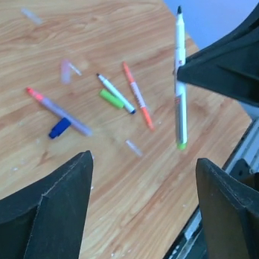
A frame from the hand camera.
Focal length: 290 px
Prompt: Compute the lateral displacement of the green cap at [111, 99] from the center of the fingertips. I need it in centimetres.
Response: left 5.7 centimetres

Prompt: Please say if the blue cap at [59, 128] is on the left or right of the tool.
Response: left

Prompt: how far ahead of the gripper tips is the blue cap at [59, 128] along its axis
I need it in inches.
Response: 6.0 inches

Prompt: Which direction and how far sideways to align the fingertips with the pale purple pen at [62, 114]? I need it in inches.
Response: left 4.5 inches

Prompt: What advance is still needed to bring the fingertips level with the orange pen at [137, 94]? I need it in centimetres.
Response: 27.8 centimetres

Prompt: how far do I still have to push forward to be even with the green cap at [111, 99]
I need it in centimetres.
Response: 24.1 centimetres

